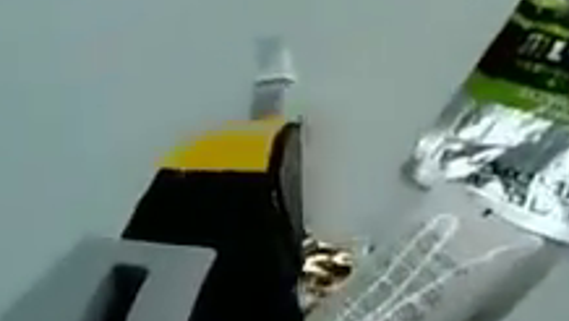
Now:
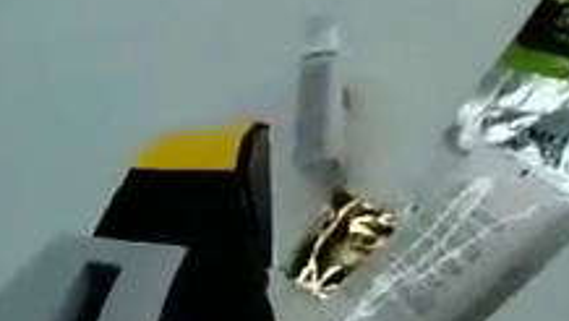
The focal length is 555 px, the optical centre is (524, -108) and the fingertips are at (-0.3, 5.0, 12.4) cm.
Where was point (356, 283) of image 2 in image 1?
out of view
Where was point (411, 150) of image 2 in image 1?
[366, 185]
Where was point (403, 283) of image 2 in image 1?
out of view
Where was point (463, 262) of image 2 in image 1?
[423, 307]
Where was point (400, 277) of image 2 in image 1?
out of view
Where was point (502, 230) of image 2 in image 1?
[464, 274]
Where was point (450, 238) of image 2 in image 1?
[409, 283]
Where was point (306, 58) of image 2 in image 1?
[258, 86]
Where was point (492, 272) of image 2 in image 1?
[454, 318]
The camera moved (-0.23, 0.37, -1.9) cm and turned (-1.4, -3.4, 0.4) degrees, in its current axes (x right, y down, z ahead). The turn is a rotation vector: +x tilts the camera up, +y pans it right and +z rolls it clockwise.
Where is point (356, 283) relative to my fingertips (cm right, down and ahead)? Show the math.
Same point in image 1: out of view, so can't triangulate
Estimated depth ≈ 19.2 cm
Right of the camera ≈ -7.5 cm
Down from the camera ≈ 17.2 cm
Offset = (right, down, depth) - fingertips = (-7.5, 17.2, 19.2) - (-0.3, 5.0, 12.4) = (-7.2, 12.2, 6.8) cm
Would the fingertips close on that exact spot? no
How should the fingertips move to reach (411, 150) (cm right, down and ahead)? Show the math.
Same point in image 1: (366, 185)
Lens distortion: too large to triangulate
Estimated depth ≈ 28.0 cm
Right of the camera ≈ -6.3 cm
Down from the camera ≈ 14.3 cm
Offset = (right, down, depth) - fingertips = (-6.3, 14.3, 28.0) - (-0.3, 5.0, 12.4) = (-6.0, 9.3, 15.6) cm
Would the fingertips close on that exact spot? no
